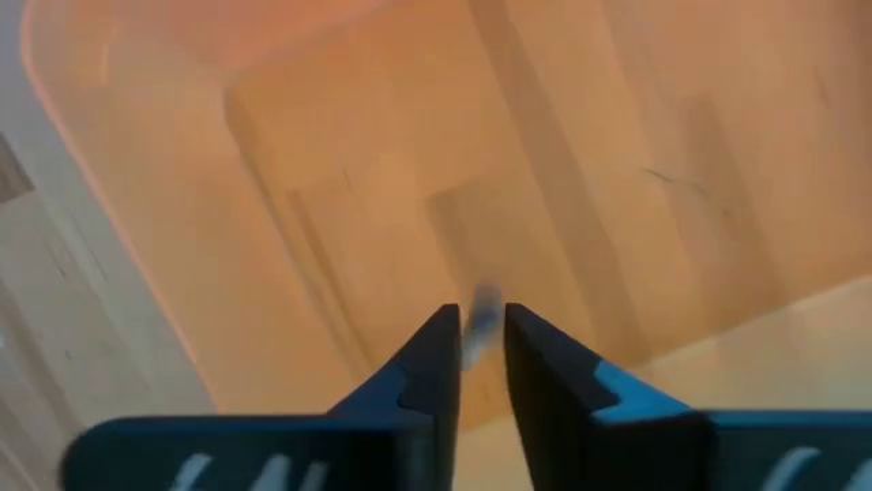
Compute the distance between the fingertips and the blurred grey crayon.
About 7.1 cm
